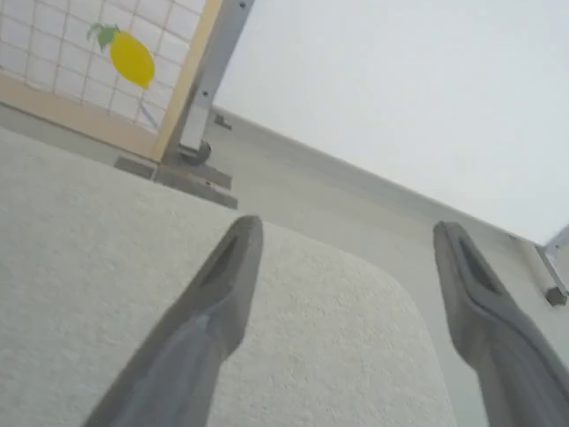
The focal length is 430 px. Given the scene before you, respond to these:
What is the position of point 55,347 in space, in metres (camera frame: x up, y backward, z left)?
(-0.074, -0.259, 0.126)

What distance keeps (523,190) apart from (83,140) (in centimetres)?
111.0

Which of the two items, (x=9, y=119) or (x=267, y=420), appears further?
(x=9, y=119)

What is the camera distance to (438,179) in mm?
1153

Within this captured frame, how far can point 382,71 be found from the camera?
3.150 ft

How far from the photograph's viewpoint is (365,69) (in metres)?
0.957

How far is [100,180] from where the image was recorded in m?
0.370

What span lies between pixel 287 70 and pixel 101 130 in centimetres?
40.6

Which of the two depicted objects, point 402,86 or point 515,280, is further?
point 515,280

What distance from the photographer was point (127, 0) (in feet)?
2.376

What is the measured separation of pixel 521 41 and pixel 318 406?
0.921 meters

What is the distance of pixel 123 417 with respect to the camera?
0.065 metres

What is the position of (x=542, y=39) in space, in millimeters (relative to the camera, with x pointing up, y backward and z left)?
(385, -885, -569)

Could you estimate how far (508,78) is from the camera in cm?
95.0

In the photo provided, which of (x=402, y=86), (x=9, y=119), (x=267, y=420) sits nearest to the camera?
(x=267, y=420)

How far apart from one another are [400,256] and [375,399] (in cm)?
77.8

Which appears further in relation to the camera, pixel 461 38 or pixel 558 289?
pixel 558 289

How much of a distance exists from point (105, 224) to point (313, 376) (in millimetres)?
189

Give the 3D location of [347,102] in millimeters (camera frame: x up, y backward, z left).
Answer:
(263, -1015, -153)

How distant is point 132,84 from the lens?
2.704 ft

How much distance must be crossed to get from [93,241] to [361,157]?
88.3cm

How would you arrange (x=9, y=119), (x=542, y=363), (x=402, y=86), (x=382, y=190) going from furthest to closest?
(x=382, y=190) > (x=402, y=86) > (x=9, y=119) > (x=542, y=363)

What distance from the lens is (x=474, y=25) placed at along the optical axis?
875mm
